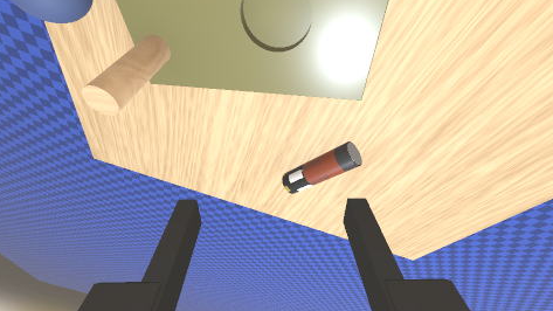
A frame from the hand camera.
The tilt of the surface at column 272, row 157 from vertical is 90°.
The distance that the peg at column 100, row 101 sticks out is 5.8 cm.
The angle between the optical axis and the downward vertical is 48°.
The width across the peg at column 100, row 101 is 1.8 cm.
